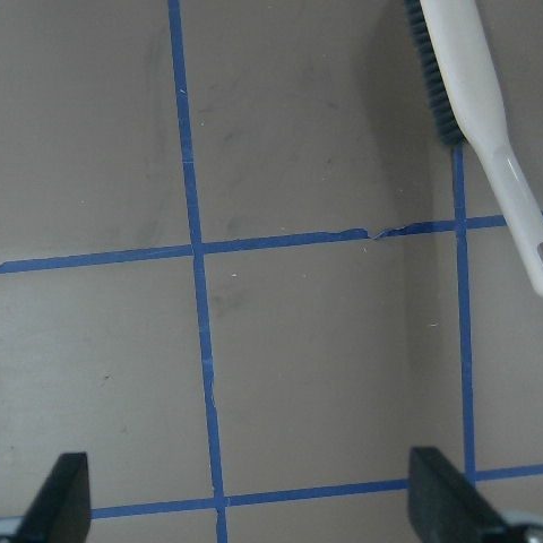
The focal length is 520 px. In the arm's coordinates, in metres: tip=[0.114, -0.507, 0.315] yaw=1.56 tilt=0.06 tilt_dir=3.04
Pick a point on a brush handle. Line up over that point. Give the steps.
Brush handle: pixel (540, 255)
Going straight down, the gripper lands at: (220, 322)
Offset right in the picture ~ 0.240 m
Offset up in the picture ~ 0.059 m
Picture right, in the arm's axes = (cos(yaw), sin(yaw)) = (cos(1.56), sin(1.56)) = (0.011, 1.000)
Picture up, in the arm's axes = (-sin(yaw), cos(yaw)) = (-1.000, 0.011)
Move = offset right * picture right + offset up * picture up = 0.240 * (0.011, 1.000) + 0.059 * (-1.000, 0.011) = (-0.056, 0.241) m
New position = tip + move = (0.114, -0.507) + (-0.056, 0.241) = (0.058, -0.266) m
Length of the move = sqrt((-0.056)**2 + 0.241**2) = 0.247 m
Lined up to begin with (within 0.02 m)? 0.247 >= 0.02, so no
